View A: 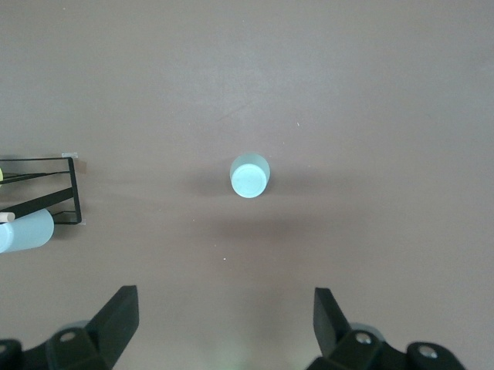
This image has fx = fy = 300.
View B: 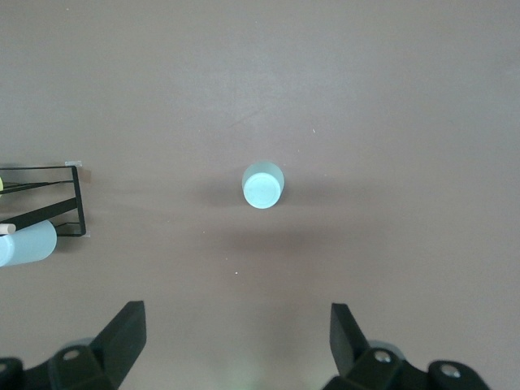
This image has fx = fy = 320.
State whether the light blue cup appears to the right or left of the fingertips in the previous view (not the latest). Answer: Left.
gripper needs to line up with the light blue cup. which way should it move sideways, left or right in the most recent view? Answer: Left.
